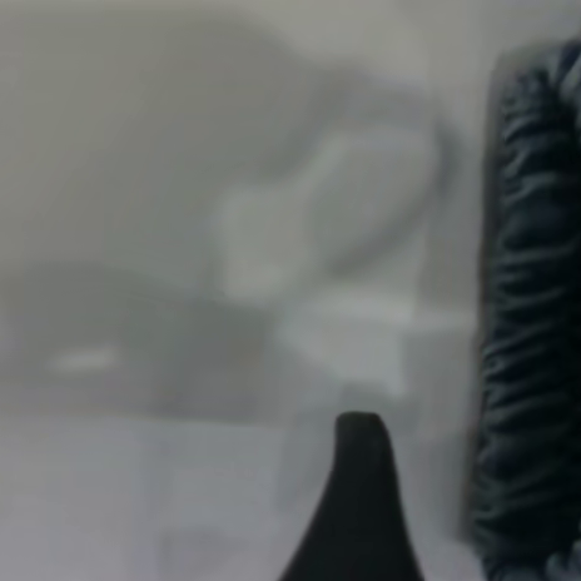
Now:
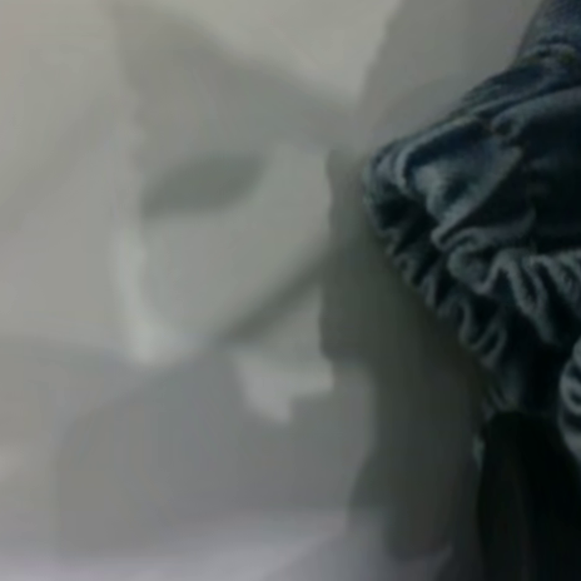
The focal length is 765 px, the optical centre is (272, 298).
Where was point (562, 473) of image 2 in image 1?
on the gripper
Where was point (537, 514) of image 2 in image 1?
on the gripper
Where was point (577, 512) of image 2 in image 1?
on the gripper
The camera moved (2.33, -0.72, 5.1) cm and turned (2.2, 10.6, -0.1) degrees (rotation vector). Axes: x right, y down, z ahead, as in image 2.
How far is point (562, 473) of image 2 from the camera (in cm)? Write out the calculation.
Same point in image 1: it moves with the camera, so can't triangulate
Estimated depth ≈ 10.6 cm
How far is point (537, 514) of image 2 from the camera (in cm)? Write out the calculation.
Same point in image 1: it moves with the camera, so can't triangulate
Estimated depth ≈ 9.6 cm
